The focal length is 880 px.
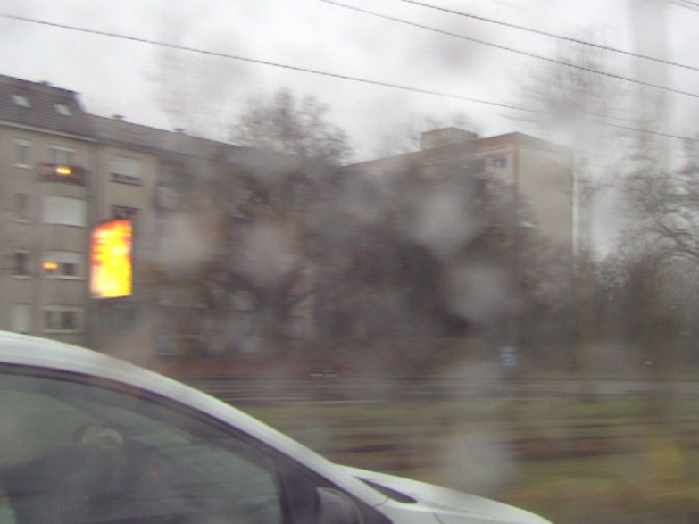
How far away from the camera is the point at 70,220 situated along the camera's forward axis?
48225 mm

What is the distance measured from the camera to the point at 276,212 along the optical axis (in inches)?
1395

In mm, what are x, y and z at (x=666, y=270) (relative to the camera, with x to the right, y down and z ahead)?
(2845, 80, 8154)

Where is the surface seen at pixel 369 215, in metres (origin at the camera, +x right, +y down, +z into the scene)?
(0.72, -1.72, 34.66)

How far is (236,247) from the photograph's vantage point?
35.7 m

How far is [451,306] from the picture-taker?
45512 millimetres

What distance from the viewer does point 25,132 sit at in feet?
157

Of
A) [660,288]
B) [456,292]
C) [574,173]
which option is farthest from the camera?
[456,292]

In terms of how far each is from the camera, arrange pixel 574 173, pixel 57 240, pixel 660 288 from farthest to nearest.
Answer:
pixel 57 240, pixel 574 173, pixel 660 288

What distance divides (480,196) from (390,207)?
3695 mm

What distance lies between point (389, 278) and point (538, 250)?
7.29 meters

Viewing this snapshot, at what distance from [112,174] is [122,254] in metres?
23.5

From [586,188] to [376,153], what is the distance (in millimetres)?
14909

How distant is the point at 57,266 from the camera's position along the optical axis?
4765 centimetres

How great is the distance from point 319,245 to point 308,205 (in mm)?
2092

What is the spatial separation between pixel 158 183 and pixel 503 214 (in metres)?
24.4

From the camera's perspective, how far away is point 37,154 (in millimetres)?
48090

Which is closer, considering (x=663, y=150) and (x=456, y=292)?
(x=663, y=150)

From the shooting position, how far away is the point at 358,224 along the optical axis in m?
39.4

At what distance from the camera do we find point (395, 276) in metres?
40.6

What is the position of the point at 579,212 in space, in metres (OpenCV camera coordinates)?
(5.45, -1.10, 21.53)

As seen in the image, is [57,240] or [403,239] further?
[57,240]

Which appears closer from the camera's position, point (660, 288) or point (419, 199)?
point (660, 288)
